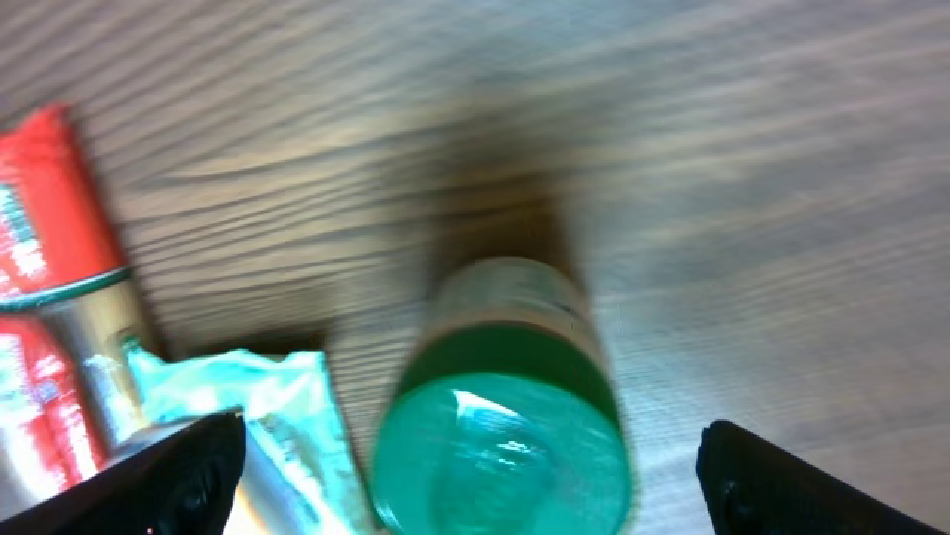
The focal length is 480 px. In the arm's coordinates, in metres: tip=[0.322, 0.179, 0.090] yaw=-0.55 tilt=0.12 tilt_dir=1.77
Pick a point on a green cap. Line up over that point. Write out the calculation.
Green cap: pixel (502, 431)
Going straight down, the gripper lands at: (471, 428)
Offset right in the image ≈ 0.006 m
Offset up in the image ≈ -0.001 m
Image right, in the arm's axes = (cos(yaw), sin(yaw)) = (cos(-0.55), sin(-0.55)) = (0.853, -0.523)
Image up, in the arm's axes = (-sin(yaw), cos(yaw)) = (0.523, 0.853)
Move = offset right × image right + offset up × image up = 0.006 × (0.853, -0.523) + (-0.001) × (0.523, 0.853) = (0.005, -0.004) m
New position = tip + move = (0.322, 0.179) + (0.005, -0.004) = (0.327, 0.175) m
Length of the move = √(0.005² + (-0.004)²) = 0.006 m
Lined up before the move (within 0.02 m)? 0.006 < 0.02, so yes
